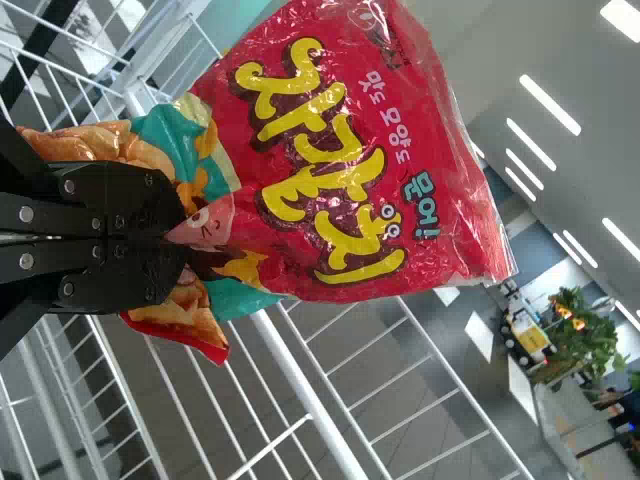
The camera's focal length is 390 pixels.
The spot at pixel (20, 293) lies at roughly 12.3 cm from the camera.
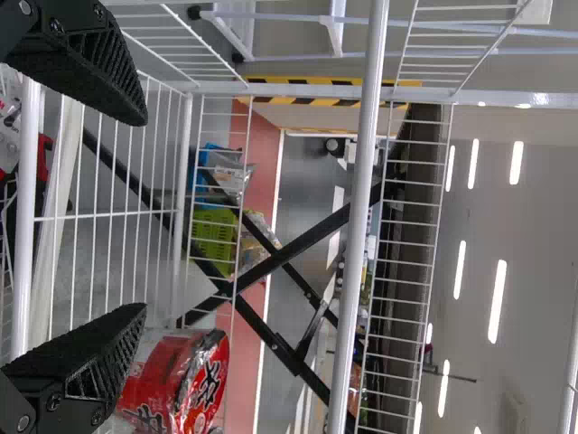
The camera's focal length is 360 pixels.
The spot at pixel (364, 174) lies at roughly 23.2 cm from the camera.
